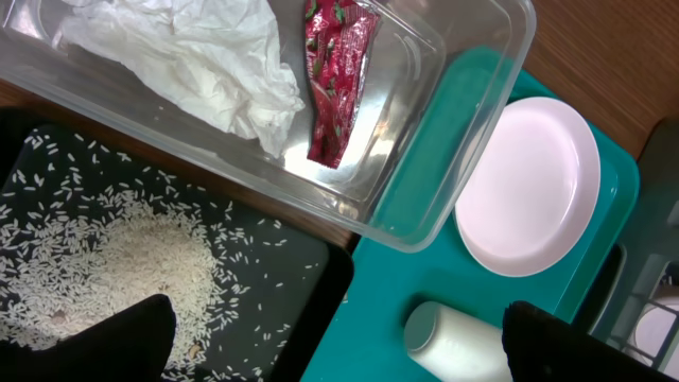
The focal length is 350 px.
> fingertips—the red wrapper distance in inches?
around 8.9 in
> left or right of the jaws: the white tissue @ x=196, y=46
left
> How far does the arm still need to advance before the fingertips are even with the white tissue @ x=196, y=46 in inches?
around 7.1 in
